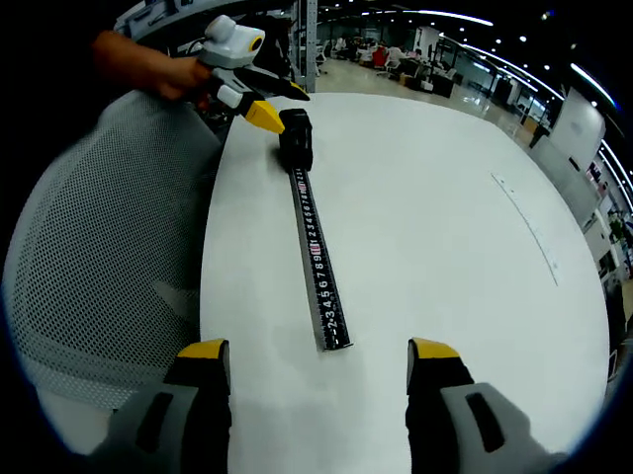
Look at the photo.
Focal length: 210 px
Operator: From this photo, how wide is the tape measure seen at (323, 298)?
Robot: approx. 2.5 centimetres
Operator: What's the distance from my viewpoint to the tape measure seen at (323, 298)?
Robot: approx. 18.7 centimetres
